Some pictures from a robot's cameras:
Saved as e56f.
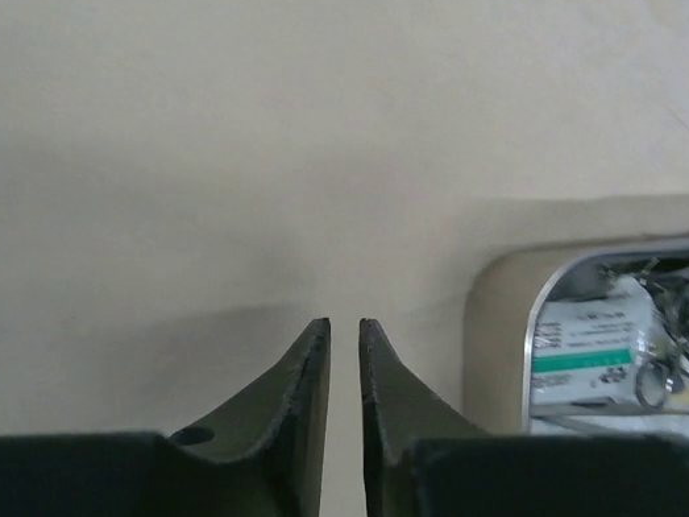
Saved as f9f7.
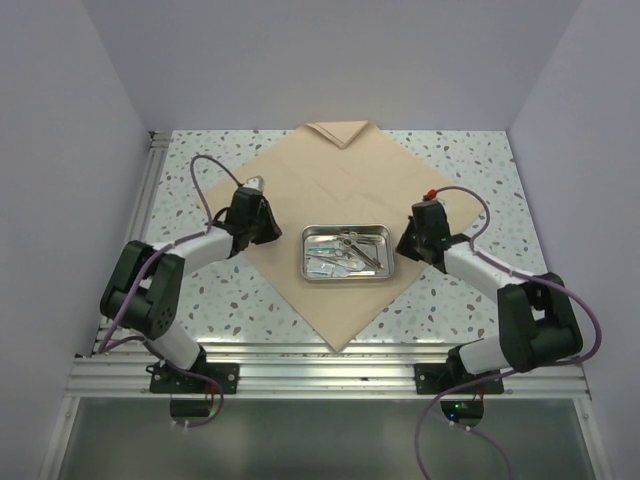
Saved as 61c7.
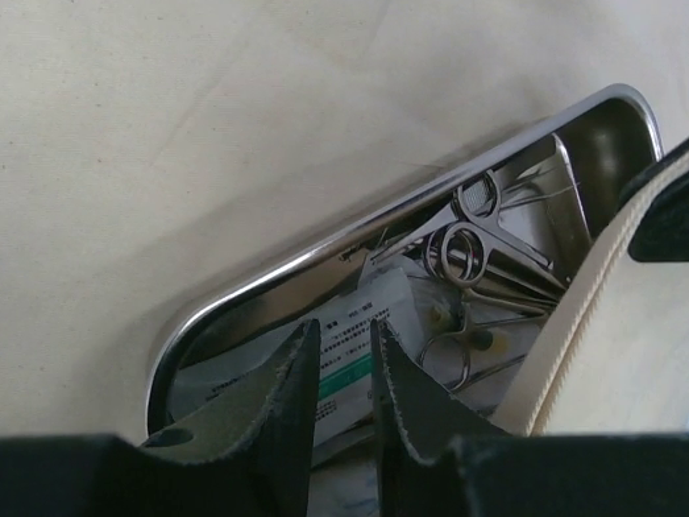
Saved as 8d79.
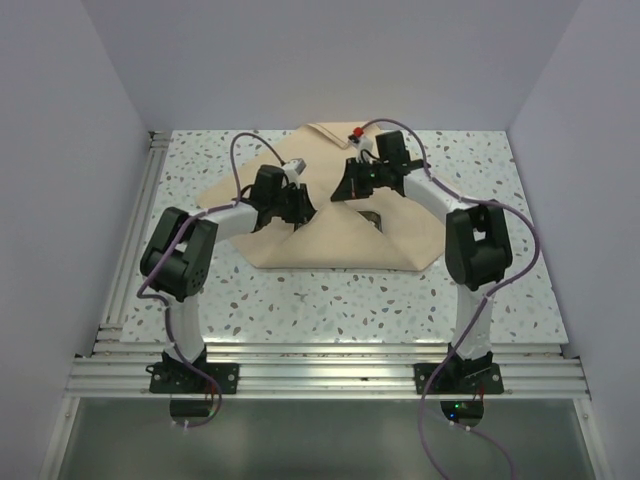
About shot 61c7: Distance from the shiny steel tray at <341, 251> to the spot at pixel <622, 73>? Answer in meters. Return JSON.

{"estimate_m": 0.211}

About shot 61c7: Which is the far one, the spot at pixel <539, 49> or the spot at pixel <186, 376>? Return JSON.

{"estimate": "spot at pixel <539, 49>"}

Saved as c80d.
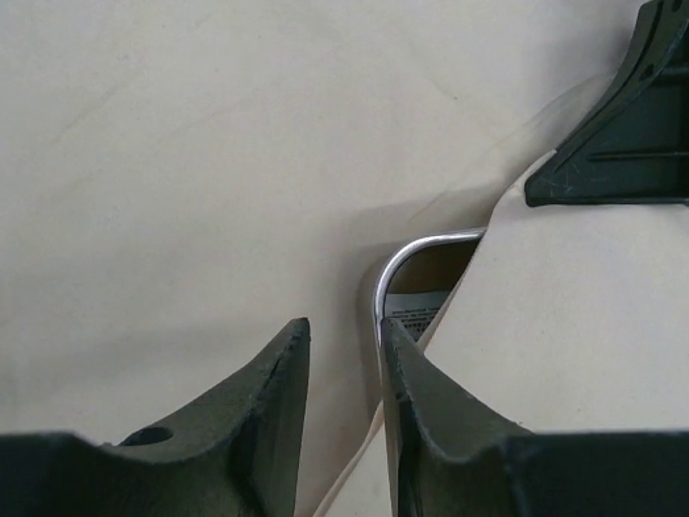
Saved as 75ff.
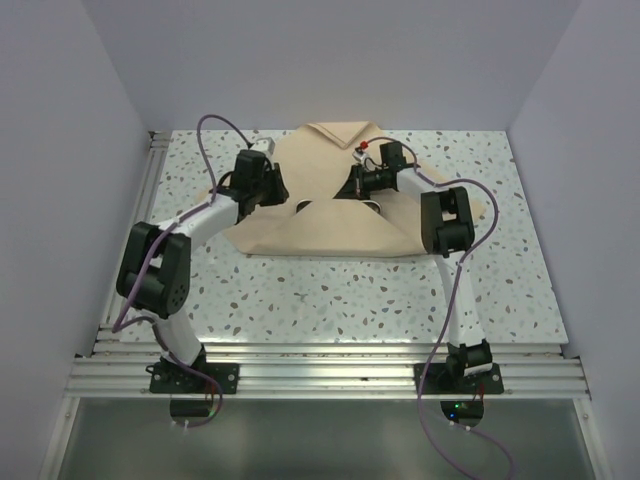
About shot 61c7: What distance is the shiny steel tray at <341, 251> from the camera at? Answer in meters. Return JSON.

{"estimate_m": 0.190}

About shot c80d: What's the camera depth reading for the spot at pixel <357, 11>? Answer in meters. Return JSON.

{"estimate_m": 0.248}

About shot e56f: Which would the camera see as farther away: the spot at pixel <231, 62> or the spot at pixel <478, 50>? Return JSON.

{"estimate": "spot at pixel <478, 50>"}

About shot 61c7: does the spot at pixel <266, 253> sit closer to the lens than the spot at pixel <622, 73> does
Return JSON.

{"estimate": true}

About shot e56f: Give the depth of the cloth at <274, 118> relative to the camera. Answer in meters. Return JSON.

{"estimate_m": 0.169}

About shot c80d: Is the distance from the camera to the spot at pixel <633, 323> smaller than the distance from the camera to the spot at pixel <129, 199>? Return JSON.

{"estimate": false}

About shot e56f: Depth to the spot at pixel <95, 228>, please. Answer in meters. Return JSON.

{"estimate_m": 0.156}

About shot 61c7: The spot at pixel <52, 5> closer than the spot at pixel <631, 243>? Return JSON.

{"estimate": false}

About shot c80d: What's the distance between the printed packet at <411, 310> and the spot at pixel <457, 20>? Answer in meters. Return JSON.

{"estimate_m": 0.154}

